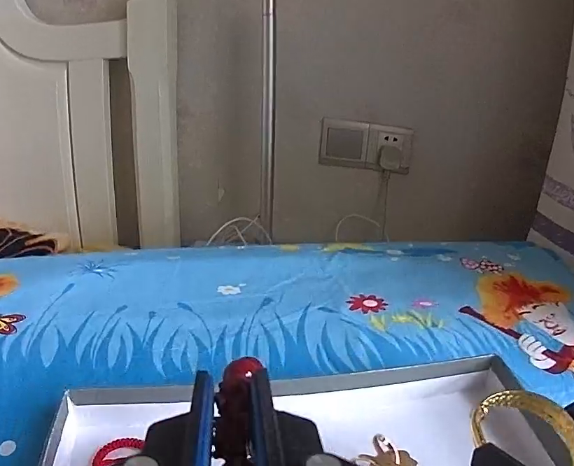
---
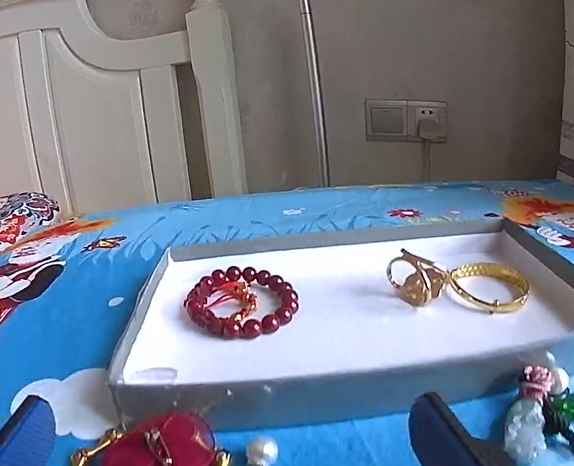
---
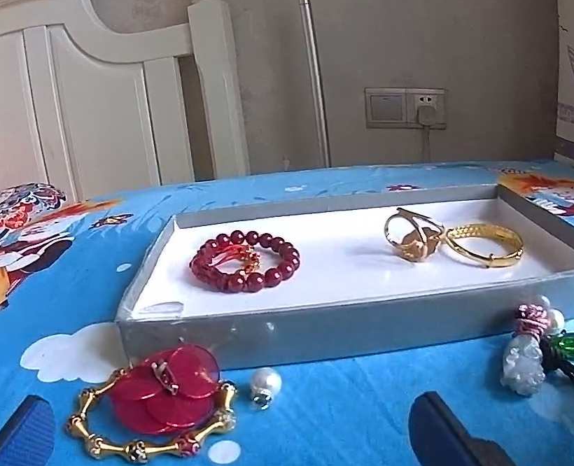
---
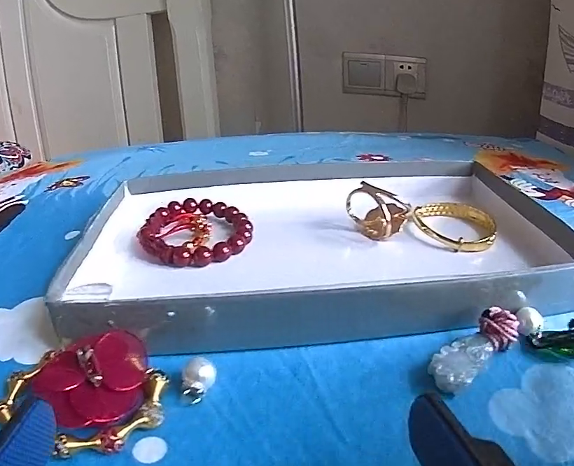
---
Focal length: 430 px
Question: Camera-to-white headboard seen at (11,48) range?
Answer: Roughly 81.2 cm from the viewpoint.

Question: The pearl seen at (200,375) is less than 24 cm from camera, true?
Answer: yep

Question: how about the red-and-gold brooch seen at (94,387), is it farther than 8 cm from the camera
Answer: yep

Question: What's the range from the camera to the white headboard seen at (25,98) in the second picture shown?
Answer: The white headboard seen at (25,98) in the second picture shown sits about 88.9 cm away.

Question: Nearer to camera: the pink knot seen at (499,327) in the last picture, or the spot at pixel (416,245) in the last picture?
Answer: The pink knot seen at (499,327) in the last picture, by the look of it.

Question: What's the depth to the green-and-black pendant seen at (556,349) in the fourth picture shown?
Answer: Somewhere near 17.3 cm.

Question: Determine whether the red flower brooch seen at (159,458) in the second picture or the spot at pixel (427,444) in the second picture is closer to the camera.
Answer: the spot at pixel (427,444) in the second picture

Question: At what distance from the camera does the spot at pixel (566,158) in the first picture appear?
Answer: It's 55.8 cm away.

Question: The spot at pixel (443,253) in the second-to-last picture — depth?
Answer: The camera is 30.3 cm from the spot at pixel (443,253) in the second-to-last picture.

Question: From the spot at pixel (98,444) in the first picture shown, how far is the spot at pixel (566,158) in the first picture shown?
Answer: ~68.7 cm

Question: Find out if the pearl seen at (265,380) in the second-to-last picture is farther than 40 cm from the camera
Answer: nope

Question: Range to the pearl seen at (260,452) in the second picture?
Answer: Roughly 16.3 cm from the viewpoint.

